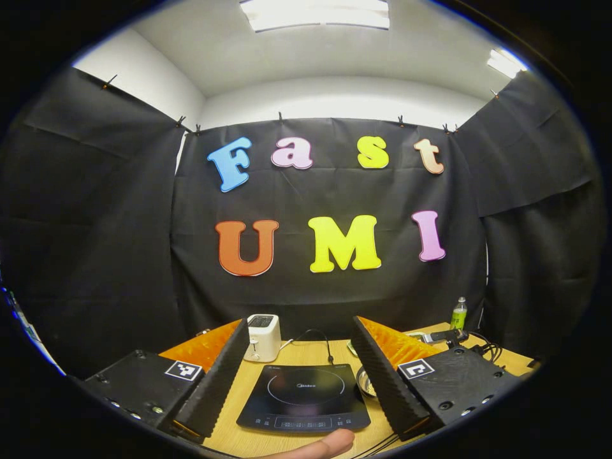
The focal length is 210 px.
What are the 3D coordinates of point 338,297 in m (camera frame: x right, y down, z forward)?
(0.150, 0.356, 0.888)

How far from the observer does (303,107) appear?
5.275 feet

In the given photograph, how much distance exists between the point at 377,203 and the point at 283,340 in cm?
89.9

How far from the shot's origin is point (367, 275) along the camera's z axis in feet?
2.98

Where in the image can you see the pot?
(364, 380)

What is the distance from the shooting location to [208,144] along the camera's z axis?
3.518ft

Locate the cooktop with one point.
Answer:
[303, 395]

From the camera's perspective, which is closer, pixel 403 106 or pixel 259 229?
pixel 259 229

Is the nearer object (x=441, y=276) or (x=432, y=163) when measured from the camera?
(x=441, y=276)

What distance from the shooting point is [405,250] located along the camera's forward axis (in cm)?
91.9

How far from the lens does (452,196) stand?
0.96 m

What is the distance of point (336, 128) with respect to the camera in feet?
3.63

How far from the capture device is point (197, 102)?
5.729 feet

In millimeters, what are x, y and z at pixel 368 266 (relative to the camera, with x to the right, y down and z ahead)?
(299, 197, 921)

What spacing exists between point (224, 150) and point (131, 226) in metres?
0.71

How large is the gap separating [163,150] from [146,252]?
669 millimetres

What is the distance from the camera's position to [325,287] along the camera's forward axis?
901 mm

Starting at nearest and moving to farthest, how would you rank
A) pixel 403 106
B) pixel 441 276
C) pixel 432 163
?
pixel 441 276 → pixel 432 163 → pixel 403 106

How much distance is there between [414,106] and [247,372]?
7.932ft
